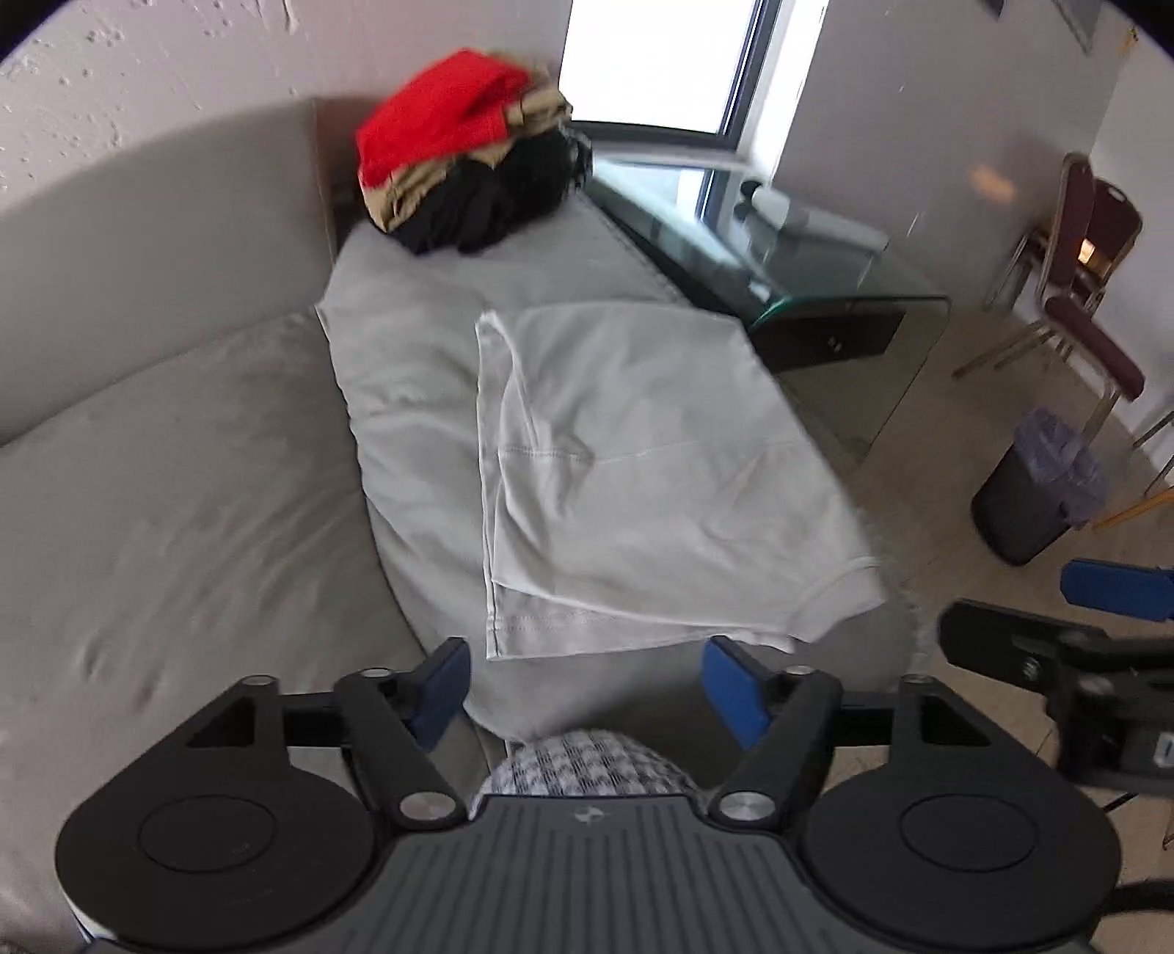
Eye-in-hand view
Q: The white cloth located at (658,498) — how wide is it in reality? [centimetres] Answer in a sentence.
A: The true width of the white cloth located at (658,498) is 23.8 cm.
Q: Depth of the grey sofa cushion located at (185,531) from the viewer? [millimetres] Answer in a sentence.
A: The range from the camera to the grey sofa cushion located at (185,531) is 320 mm.
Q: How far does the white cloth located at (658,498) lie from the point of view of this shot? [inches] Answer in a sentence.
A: The white cloth located at (658,498) lies at roughly 13.4 in from the camera.
